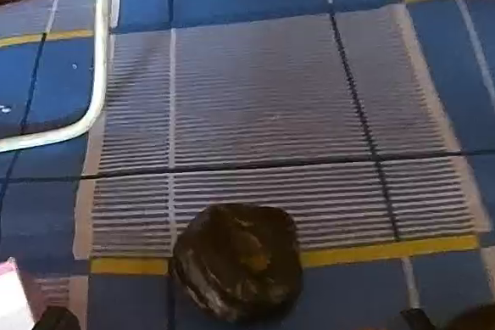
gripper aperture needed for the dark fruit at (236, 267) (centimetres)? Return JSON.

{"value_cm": 4.7}

